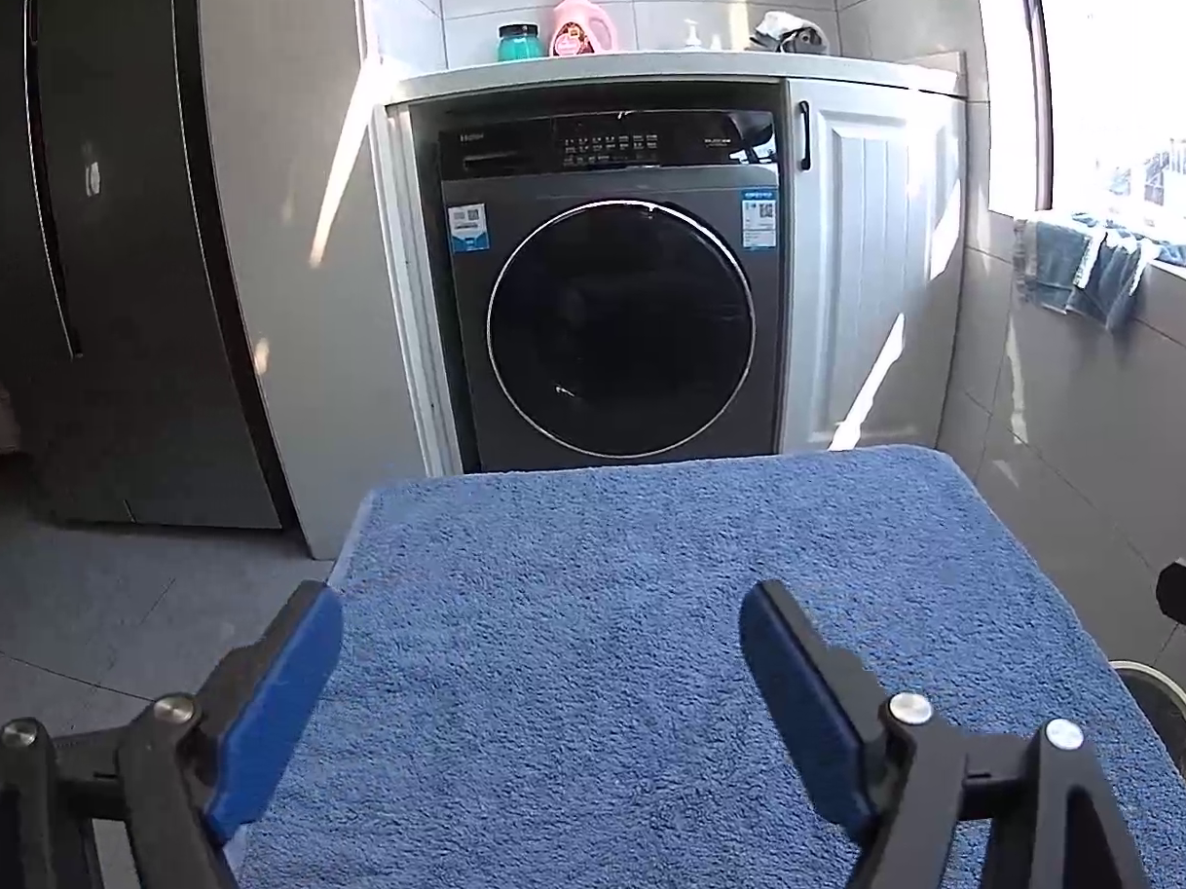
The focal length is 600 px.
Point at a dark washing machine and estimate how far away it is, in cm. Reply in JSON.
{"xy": [611, 243], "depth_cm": 98.7}
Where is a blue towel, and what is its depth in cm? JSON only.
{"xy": [541, 797], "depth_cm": 28.0}
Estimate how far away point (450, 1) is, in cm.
134.3
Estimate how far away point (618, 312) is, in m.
1.038
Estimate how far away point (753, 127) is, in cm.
90.6
